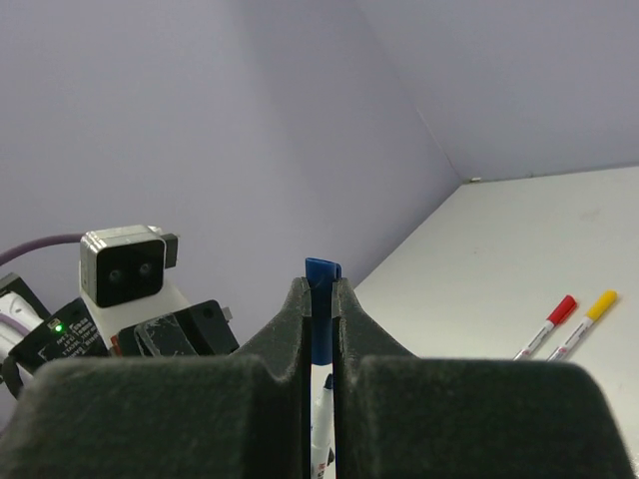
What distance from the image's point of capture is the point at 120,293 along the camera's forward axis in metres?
0.23

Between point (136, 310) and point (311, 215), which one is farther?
point (311, 215)

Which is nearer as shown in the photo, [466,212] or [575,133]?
[575,133]

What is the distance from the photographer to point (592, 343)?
39.3 centimetres

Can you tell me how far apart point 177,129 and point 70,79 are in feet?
0.60

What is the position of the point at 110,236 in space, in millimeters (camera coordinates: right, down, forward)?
(-126, -5, 228)

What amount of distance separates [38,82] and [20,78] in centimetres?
2.4

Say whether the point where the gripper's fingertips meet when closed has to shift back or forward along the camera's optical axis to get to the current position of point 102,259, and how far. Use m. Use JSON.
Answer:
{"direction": "forward", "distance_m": 0.068}

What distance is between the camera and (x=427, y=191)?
934 mm

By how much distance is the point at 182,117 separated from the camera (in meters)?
0.72

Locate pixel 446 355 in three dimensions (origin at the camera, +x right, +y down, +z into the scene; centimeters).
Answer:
(15.8, 14.5, 51.0)

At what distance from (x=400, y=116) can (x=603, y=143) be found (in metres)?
0.41

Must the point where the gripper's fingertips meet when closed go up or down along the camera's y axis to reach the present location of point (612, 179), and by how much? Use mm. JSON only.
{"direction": "up", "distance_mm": 116}

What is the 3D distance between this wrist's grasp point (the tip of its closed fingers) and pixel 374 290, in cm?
64.6

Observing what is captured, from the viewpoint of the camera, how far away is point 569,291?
467mm

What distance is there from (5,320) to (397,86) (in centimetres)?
81.9

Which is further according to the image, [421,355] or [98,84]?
[98,84]

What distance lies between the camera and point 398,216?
90.9 cm

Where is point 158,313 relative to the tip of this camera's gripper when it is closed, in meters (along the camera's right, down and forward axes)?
(-0.104, 0.027, 0.094)

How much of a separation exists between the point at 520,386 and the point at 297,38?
2.875 feet

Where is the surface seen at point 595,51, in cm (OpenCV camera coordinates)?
(38.6, -27.7, 55.4)

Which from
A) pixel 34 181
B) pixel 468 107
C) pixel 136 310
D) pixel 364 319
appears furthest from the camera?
pixel 468 107

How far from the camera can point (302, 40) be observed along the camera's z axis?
0.80m

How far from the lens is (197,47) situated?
72.2cm

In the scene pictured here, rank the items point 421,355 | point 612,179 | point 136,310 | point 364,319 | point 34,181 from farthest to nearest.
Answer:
point 34,181, point 612,179, point 421,355, point 136,310, point 364,319

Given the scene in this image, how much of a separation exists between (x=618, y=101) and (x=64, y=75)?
87.9 centimetres

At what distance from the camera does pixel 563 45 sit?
1.903 ft
